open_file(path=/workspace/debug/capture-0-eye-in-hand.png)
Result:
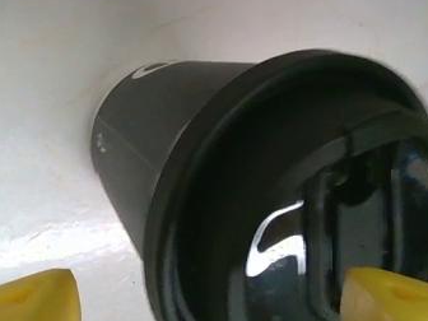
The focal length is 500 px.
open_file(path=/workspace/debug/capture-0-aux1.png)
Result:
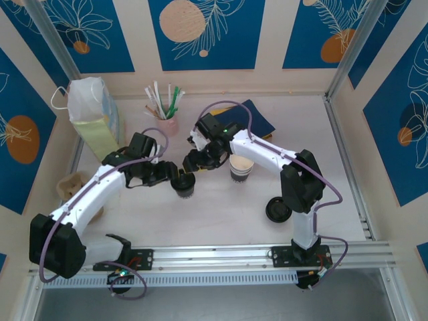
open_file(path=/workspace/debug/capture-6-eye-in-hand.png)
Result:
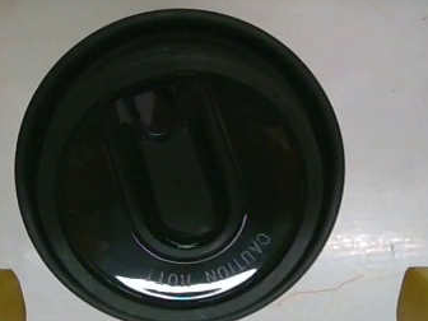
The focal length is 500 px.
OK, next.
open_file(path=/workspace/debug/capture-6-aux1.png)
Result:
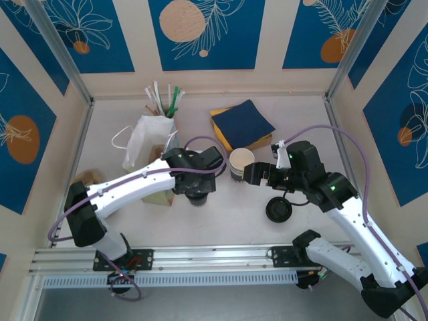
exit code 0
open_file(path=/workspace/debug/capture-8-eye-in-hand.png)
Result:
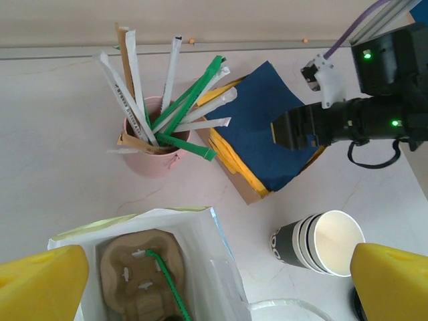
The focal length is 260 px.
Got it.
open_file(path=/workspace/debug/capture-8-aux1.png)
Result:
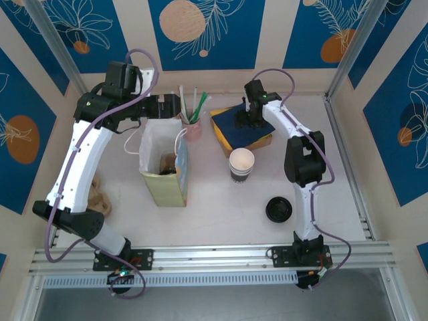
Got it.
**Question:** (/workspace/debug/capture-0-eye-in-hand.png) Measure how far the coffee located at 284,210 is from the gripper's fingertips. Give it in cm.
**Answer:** 2.2

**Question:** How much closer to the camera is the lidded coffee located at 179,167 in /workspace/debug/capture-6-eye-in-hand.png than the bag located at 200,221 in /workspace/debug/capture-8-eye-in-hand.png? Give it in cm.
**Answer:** 9.8

